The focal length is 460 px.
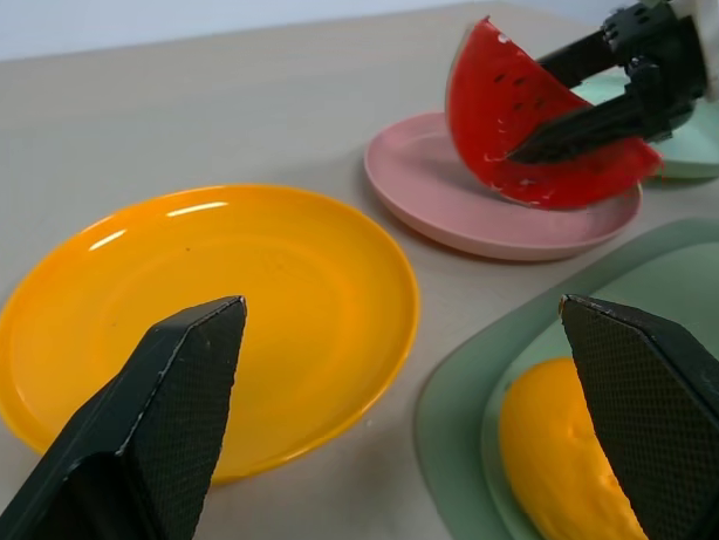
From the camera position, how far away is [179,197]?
0.952 ft

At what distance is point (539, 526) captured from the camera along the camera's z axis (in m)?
0.14

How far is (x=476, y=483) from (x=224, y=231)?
19.9cm

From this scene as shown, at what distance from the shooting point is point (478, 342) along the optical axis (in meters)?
0.22

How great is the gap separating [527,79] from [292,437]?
0.24m

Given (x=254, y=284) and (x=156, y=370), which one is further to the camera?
(x=254, y=284)

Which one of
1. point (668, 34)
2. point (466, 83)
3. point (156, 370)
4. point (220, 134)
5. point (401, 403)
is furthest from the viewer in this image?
point (220, 134)

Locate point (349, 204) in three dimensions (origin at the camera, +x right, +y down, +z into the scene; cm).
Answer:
(-0.7, -4.4, 31.4)

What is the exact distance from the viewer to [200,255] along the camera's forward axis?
26.8 centimetres

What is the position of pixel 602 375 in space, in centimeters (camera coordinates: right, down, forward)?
(4.6, 2.0, 8.6)

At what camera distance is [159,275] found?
254 mm

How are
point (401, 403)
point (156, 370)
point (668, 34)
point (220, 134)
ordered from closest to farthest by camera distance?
point (156, 370), point (401, 403), point (668, 34), point (220, 134)

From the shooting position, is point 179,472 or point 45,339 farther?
point 45,339

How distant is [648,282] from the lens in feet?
0.86

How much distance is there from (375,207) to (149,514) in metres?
0.27

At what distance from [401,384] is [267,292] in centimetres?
8.9

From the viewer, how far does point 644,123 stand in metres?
0.25

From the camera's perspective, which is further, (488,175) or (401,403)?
(488,175)

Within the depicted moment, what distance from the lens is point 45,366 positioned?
0.20 metres

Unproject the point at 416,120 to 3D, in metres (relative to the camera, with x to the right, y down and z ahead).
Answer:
(0.047, -0.124, 0.381)

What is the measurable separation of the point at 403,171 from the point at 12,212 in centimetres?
26.3

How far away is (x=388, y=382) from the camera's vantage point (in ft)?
0.63
